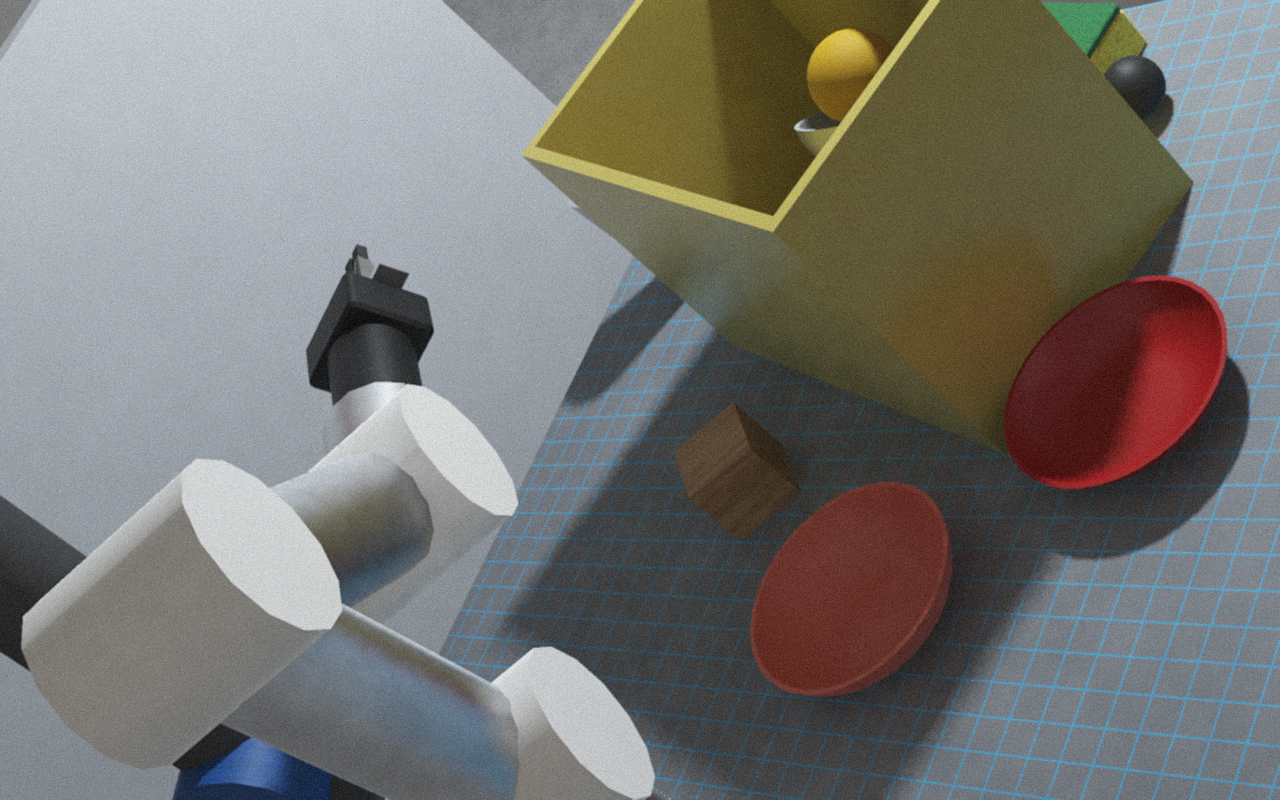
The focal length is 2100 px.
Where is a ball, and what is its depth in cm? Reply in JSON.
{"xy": [845, 69], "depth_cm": 124.0}
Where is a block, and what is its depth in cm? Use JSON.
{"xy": [736, 471], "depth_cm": 131.4}
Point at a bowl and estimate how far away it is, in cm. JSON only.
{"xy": [852, 591], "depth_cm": 124.1}
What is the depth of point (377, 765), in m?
0.95
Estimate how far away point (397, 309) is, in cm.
127.4
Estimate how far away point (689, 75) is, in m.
1.40
